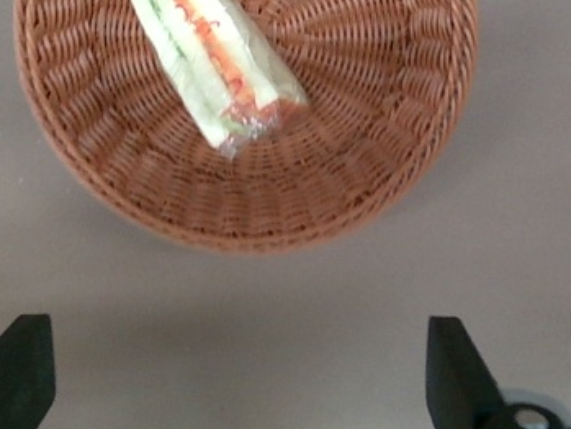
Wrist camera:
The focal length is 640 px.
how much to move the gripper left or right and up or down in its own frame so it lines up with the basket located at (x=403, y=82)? right 9.2 cm, then up 3.2 cm
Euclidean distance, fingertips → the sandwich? about 22.0 cm
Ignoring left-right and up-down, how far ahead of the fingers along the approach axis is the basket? about 29.2 cm
